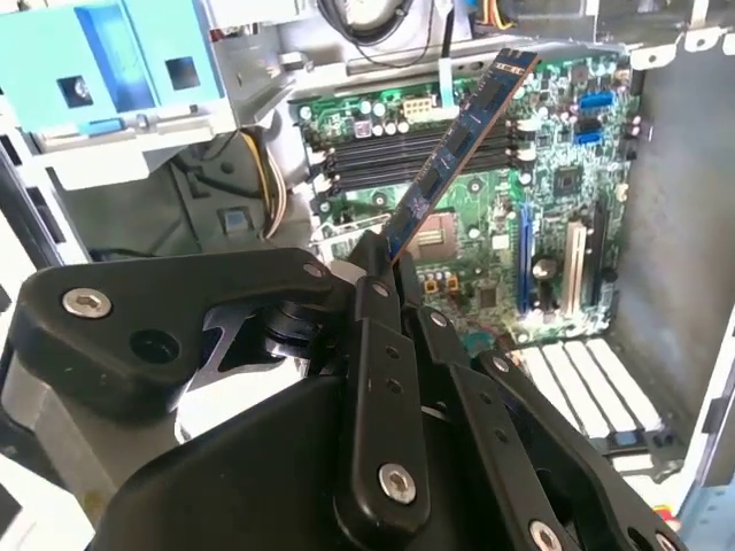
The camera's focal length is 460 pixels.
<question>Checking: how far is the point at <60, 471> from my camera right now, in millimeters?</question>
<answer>It's about 65mm away.</answer>
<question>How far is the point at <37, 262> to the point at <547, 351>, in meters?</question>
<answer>The distance is about 0.393m.</answer>
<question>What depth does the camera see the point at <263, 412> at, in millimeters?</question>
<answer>About 72mm.</answer>
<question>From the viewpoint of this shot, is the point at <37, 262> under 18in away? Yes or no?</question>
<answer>Yes.</answer>
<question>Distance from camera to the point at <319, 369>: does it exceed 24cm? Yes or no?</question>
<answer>No.</answer>
